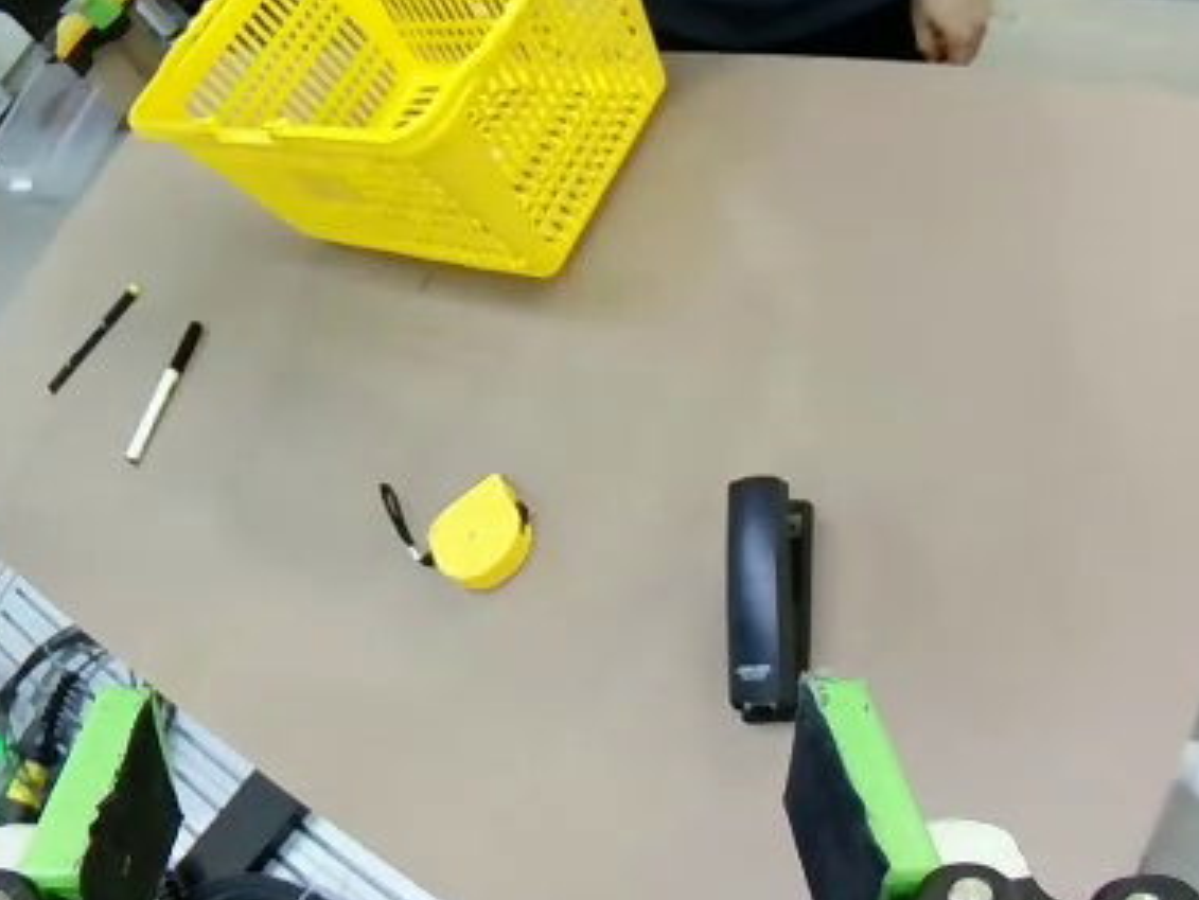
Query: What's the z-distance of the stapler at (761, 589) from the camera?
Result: Its depth is about 527 mm.
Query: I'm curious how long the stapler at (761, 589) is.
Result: Roughly 118 mm.
